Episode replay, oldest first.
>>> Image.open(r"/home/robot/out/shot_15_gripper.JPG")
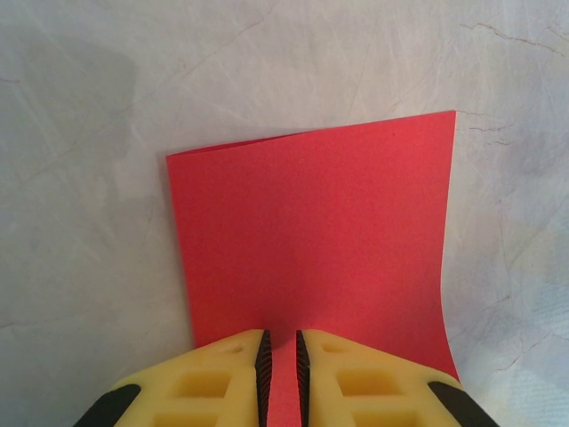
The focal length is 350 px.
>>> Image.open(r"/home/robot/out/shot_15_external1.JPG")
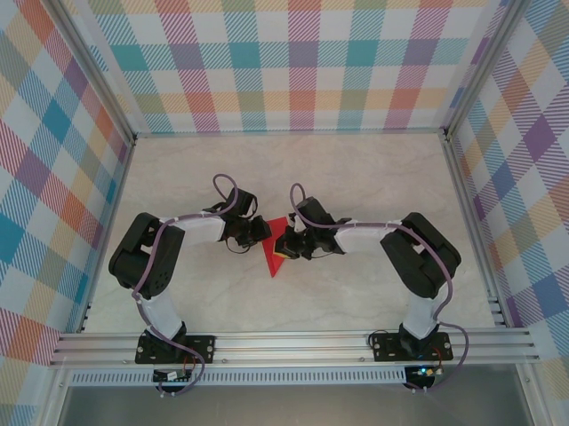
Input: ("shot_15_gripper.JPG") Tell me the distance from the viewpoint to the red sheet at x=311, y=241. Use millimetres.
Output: 92
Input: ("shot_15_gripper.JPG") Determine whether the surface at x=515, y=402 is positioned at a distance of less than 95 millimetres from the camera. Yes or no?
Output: No
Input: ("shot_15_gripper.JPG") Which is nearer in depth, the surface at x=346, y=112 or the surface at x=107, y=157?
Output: surface at x=107, y=157
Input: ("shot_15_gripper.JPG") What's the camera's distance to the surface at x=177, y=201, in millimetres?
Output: 71
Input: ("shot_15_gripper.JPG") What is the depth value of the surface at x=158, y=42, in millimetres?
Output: 62
